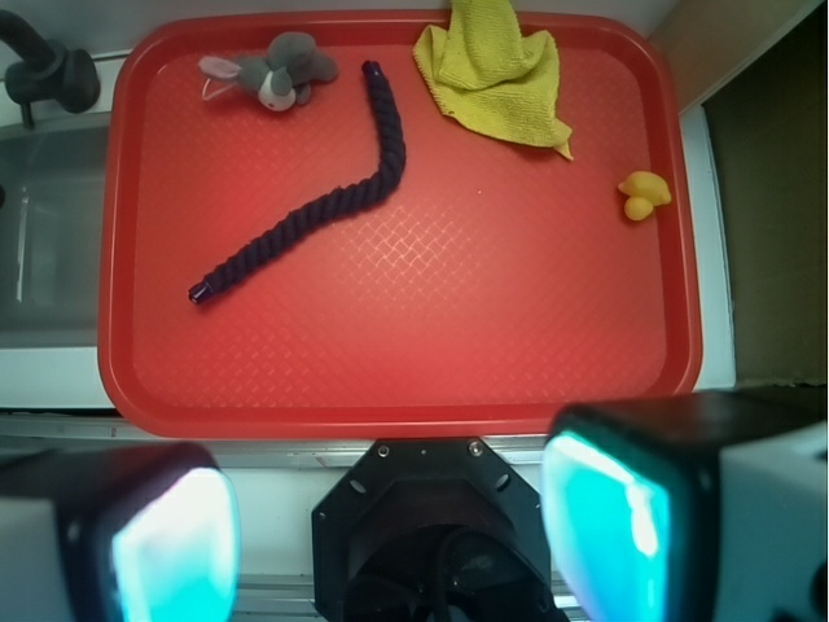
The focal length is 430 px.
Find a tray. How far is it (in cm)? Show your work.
Pixel: (387, 388)
Endpoints: (104, 228), (690, 221)
Span in the image = √((690 - 104)² + (228 - 221)²) = 586 px
True span ≈ 40.5 cm
Distance = focal length × true span / span in the image = 430 × 40.5 / 586 = 29.7 cm
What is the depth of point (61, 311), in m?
0.29
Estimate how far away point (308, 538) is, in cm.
28.1
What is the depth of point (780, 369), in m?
0.27
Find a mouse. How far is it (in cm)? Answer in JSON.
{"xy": [280, 73], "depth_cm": 27.0}
